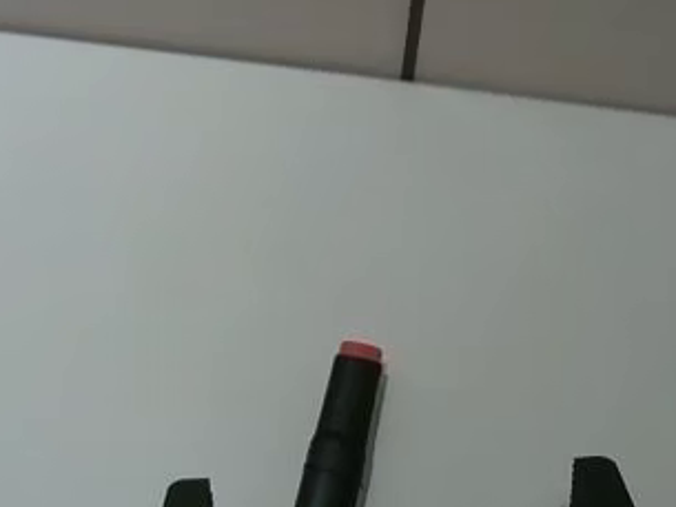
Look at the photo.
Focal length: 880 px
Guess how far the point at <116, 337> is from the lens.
Looks like 25.9 centimeters.
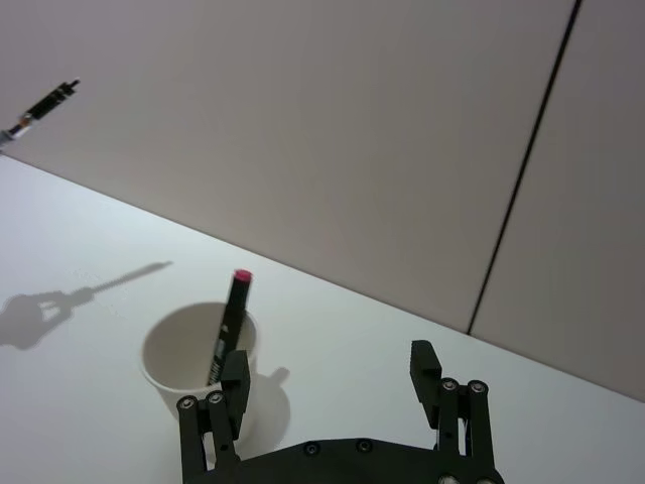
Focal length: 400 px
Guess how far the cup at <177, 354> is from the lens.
Looks like 34.2 centimeters.
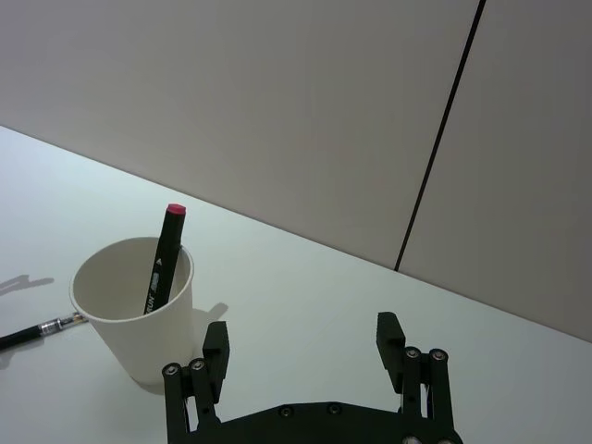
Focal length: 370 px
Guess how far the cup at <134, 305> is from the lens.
Looks like 33.8 centimeters.
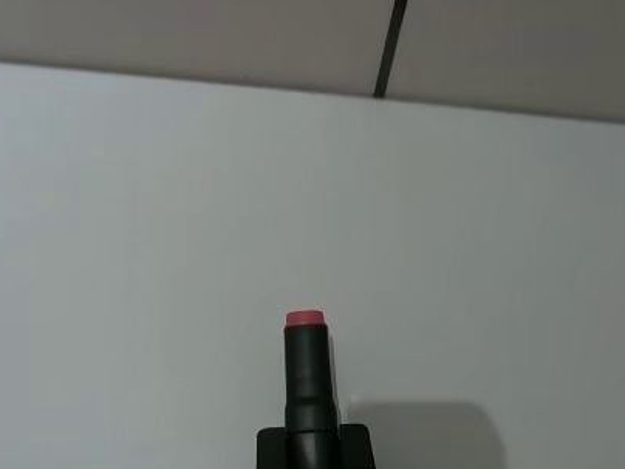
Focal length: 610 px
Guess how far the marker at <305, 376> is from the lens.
Looks like 16.4 centimeters.
